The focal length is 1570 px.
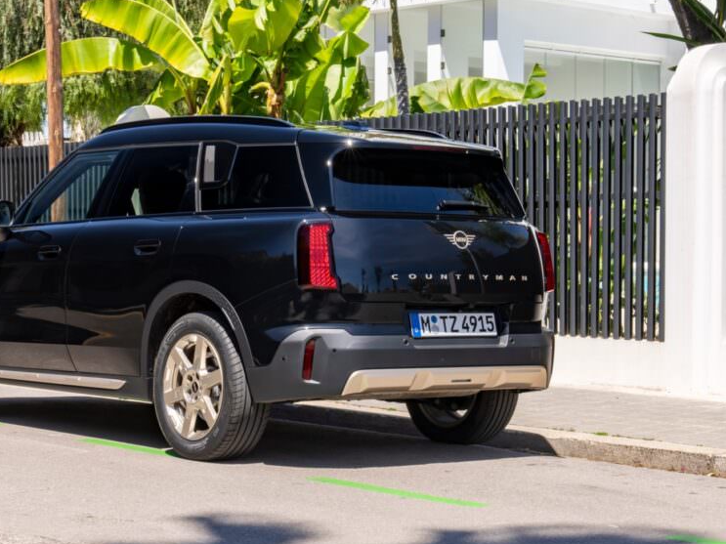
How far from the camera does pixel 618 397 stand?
12.5 meters

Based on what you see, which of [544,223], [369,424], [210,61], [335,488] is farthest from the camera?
[210,61]

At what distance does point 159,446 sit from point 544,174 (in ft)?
16.6

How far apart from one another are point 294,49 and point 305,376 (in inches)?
477

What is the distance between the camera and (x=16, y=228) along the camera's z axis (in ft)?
35.6

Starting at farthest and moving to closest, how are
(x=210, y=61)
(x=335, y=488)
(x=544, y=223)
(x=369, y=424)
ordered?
(x=210, y=61) > (x=544, y=223) > (x=369, y=424) > (x=335, y=488)

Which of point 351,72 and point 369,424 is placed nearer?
point 369,424

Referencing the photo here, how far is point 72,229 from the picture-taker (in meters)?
10.3

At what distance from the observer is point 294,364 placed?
8.71 meters

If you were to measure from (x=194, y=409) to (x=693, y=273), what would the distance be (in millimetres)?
4876

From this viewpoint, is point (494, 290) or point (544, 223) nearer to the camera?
point (494, 290)

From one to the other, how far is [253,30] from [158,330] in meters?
10.1

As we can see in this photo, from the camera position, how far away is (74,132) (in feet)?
107

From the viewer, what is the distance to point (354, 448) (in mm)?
10276

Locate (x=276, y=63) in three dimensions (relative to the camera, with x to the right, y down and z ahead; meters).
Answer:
(-1.10, -2.64, 19.93)

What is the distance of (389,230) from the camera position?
8910 mm

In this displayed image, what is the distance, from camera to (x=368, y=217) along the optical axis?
8915 millimetres

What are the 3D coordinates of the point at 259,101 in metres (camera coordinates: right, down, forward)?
(-1.39, -2.29, 21.05)

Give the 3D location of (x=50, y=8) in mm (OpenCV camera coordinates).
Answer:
(-3403, -2873, 17014)

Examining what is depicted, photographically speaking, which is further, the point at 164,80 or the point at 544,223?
the point at 164,80

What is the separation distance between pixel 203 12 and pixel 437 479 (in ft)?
55.0

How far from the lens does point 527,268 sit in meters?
9.53

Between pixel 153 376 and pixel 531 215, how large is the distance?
530 centimetres
